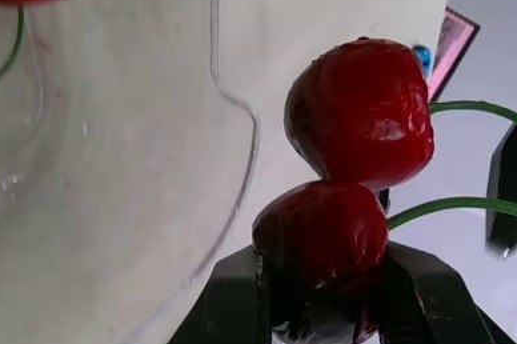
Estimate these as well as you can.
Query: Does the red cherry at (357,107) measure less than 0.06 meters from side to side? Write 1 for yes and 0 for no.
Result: 1
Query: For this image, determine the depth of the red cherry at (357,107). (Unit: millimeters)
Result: About 90 millimeters.
